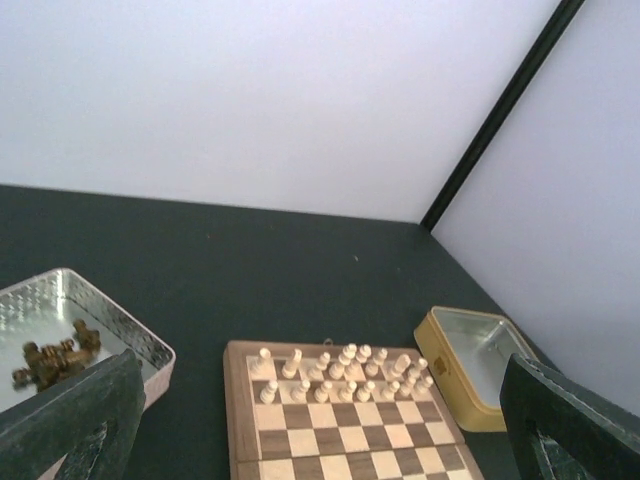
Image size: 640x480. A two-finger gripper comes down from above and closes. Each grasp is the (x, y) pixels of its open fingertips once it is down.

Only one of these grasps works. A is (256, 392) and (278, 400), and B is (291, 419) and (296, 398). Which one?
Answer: A

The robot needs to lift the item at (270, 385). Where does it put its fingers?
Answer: [[266, 419], [268, 374]]

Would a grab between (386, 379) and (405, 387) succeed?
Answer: No

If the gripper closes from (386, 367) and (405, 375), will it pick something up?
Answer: Yes

